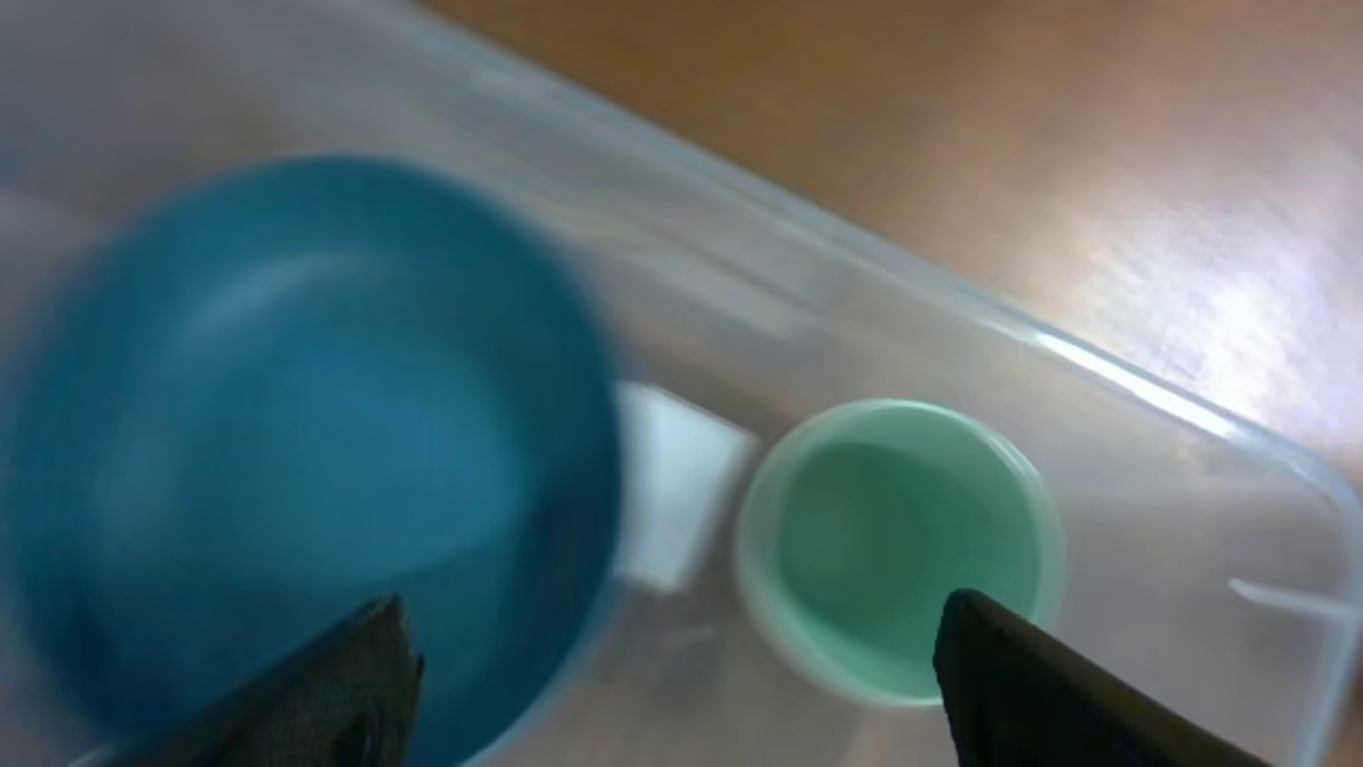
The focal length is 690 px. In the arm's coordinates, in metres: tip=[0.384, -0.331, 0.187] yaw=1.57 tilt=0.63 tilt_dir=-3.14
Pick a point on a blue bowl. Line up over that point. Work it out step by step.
Blue bowl: at (314, 435)
Spot straight below the gripper: (681, 546)
Error right in the image ≈ -0.140 m
Error up in the image ≈ 0.041 m
Image right, in the arm's axes = (cos(yaw), sin(yaw)) = (cos(1.57), sin(1.57)) = (0.001, 1.000)
Image up, in the arm's axes = (-sin(yaw), cos(yaw)) = (-1.000, 0.001)
Move = error right × image right + error up × image up = -0.140 × (0.001, 1.000) + 0.041 × (-1.000, 0.001) = (-0.041, -0.140) m
Goal = tip + move = (0.384, -0.331) + (-0.041, -0.140) = (0.343, -0.471) m
Distance to move = √((-0.041)² + (-0.140)²) = 0.146 m
Already lined up (within 0.02 m)? 0.146 ≥ 0.02, so no
